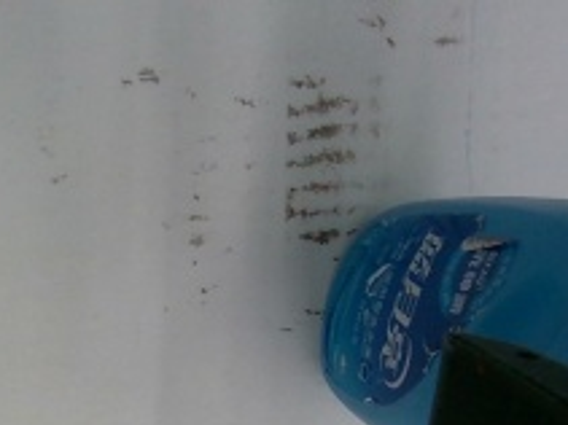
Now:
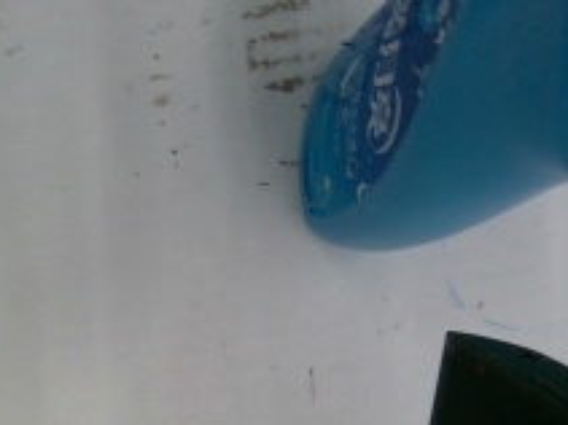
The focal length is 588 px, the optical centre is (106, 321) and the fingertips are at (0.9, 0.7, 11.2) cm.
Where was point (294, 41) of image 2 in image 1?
[335, 194]
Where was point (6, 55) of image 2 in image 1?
[50, 182]
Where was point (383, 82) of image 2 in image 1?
[401, 319]
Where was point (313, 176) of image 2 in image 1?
[332, 342]
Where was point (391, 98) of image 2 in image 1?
[405, 342]
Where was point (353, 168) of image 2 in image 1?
[366, 374]
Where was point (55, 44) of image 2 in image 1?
[99, 176]
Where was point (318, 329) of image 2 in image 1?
out of view
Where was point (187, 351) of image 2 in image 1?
out of view
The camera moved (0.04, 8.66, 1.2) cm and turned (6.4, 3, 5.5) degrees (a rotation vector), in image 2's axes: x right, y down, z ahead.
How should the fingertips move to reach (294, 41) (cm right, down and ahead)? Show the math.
Same point in image 1: (335, 194)
Lens distortion: small
Corrected for the turn = (335, 194) rotated by (-6.4, -3, -5.5) degrees = (287, 244)
Shift in y = 244 - 41 = 203 px
Pixels from centre = 244 - 321 = -77 px
Depth = (focal length * move down - pixels from centre * move ahead) / shift = (588 * 8.66 - (-77) * 1.2) / 203 = (5092.08 - (-92.4)) / 203 = 5184.48 / 203 = 25.5 cm
Right of the camera ≈ 8.2 cm
Down from the camera ≈ -12.3 cm
Offset = (right, down, depth) - fingertips = (8.2, -12.3, 25.5) - (0.9, 0.7, 11.2) = (7.3, -13.0, 14.3) cm
If I closed now, would that point be between the fingertips? no
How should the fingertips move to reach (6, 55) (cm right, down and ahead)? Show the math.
Same point in image 1: (50, 182)
Lens distortion: small
Corrected for the turn = (50, 182) rotated by (-6.4, -3, -5.5) degrees = (10, 256)
Shift in y = 256 - 55 = 201 px
Pixels from centre = 256 - 321 = -65 px
Depth = (focal length * move down - pixels from centre * move ahead) / shift = (588 * 8.66 - (-65) * 1.2) / 201 = (5092.08 - (-78)) / 201 = 5170.08 / 201 = 25.7 cm
Right of the camera ≈ -4.4 cm
Down from the camera ≈ -11.8 cm
Offset = (right, down, depth) - fingertips = (-4.4, -11.8, 25.7) - (0.9, 0.7, 11.2) = (-5.3, -12.5, 14.5) cm
If I closed now, would that point be between the fingertips? no
